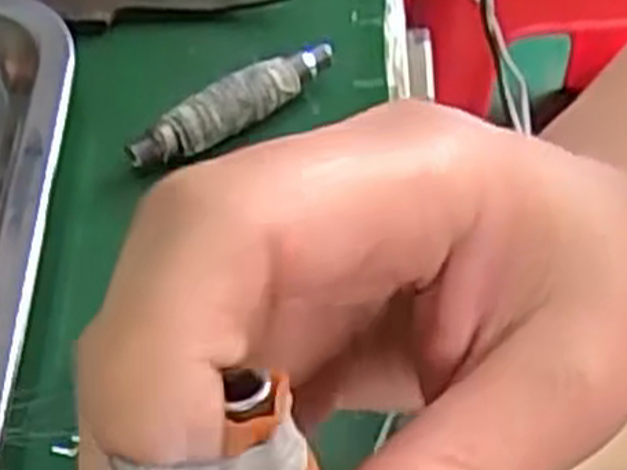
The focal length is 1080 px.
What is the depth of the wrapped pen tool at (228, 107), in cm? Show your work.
Edges: (130, 163), (332, 47)
True size across the view ≈ 7.2 cm
Apparent size = √((332 − 130)² + (163 − 47)²) = 233 px
Depth = focal length × true size / apparent size = 1080 × 7.2 / 233 = 33.4 cm
